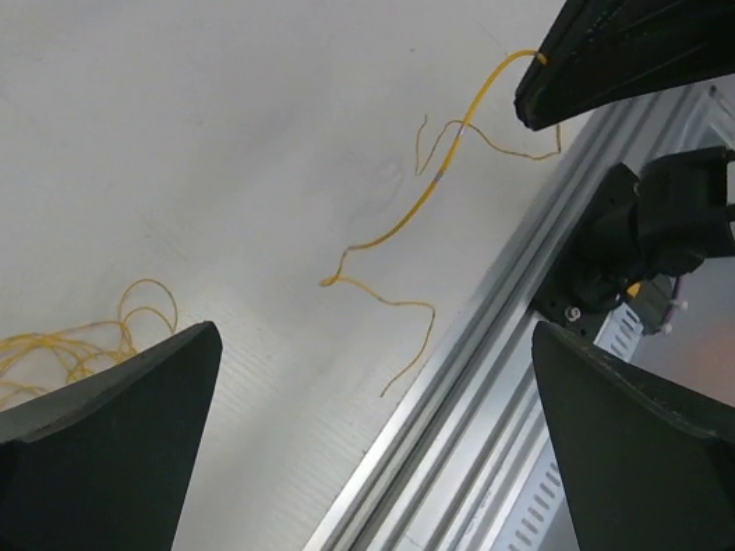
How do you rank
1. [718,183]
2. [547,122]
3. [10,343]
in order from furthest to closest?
1. [718,183]
2. [10,343]
3. [547,122]

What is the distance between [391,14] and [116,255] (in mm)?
331

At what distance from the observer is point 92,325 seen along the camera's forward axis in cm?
36.6

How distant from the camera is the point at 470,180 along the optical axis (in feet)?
1.643

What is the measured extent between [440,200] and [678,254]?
0.197m

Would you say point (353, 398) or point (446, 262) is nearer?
point (353, 398)

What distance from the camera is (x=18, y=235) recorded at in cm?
36.3

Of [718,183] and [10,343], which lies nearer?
[10,343]

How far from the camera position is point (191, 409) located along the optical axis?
0.129 m

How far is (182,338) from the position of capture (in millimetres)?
130

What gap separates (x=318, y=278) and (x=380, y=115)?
160 millimetres

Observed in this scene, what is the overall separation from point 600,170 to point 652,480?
1.747 ft

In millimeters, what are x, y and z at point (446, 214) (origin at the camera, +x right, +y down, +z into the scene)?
(71, -54, 483)

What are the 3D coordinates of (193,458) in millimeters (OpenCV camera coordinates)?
(-41, 43, 128)

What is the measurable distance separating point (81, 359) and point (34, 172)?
0.434 feet

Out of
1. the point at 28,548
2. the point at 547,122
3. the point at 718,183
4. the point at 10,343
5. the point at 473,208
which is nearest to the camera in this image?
the point at 28,548

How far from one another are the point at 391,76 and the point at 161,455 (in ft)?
1.463

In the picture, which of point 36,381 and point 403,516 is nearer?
point 36,381

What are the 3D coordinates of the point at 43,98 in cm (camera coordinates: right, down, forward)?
(-22.9, -12.5, 38.8)

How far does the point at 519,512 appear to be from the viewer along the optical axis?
1.457ft

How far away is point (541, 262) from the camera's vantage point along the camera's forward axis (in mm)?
503

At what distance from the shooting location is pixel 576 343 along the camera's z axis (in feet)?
0.400

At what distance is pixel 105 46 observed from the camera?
1.348ft
